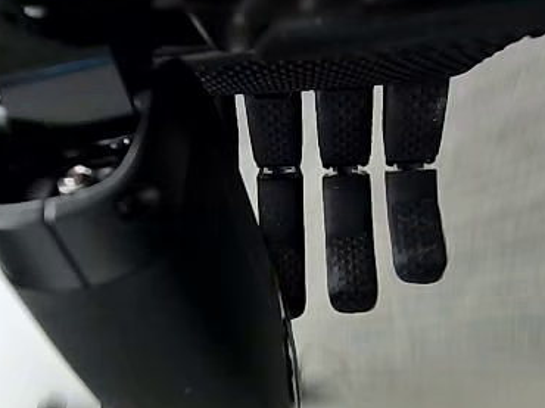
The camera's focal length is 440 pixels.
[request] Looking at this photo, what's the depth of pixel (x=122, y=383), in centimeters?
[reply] about 6.1 centimeters
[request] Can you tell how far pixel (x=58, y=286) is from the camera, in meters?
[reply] about 0.053 meters
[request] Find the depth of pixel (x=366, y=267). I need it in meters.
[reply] about 0.149 meters
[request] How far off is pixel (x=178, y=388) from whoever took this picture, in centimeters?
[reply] about 6.3 centimeters
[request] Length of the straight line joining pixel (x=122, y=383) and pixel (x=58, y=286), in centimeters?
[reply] about 1.8 centimeters
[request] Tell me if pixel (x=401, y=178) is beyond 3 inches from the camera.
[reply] yep
